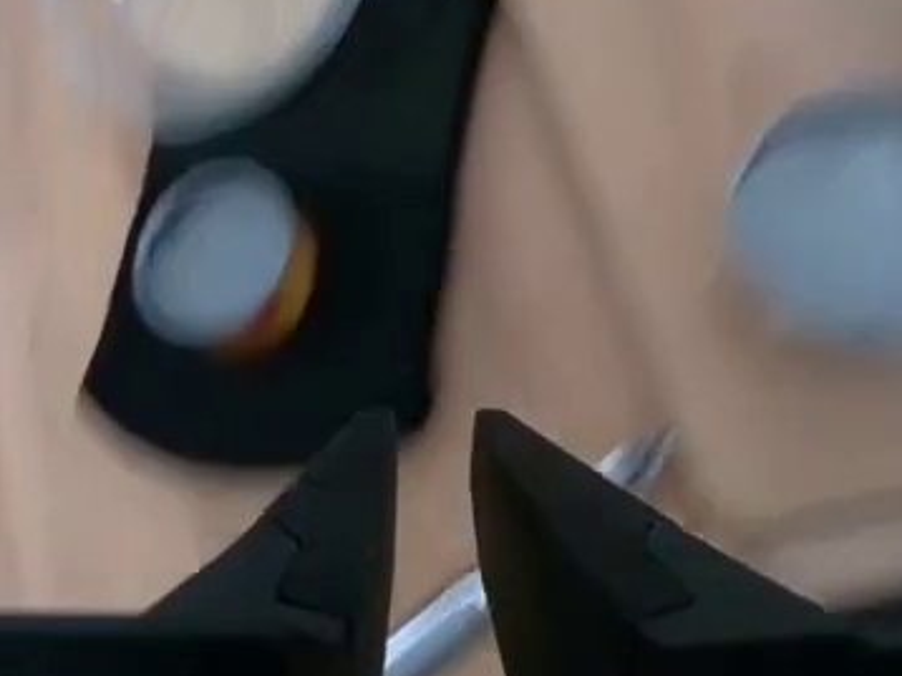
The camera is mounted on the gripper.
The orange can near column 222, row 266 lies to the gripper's left.
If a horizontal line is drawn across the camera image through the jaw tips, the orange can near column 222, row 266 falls above it.
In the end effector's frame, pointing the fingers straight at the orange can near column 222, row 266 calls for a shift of 6.2 cm to the left and 4.2 cm down.
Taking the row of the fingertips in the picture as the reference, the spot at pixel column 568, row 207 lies above it.
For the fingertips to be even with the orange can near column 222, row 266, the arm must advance 19.9 cm.
